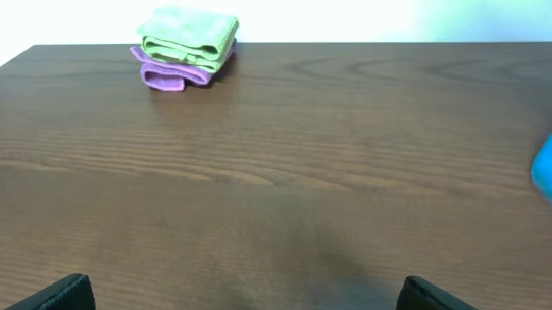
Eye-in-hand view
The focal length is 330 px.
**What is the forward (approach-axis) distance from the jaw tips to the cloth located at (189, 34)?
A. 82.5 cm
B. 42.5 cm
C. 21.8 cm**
B. 42.5 cm

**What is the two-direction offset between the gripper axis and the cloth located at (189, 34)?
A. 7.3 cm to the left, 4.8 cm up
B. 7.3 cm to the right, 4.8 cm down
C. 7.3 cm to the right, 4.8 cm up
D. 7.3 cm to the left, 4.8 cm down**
A. 7.3 cm to the left, 4.8 cm up

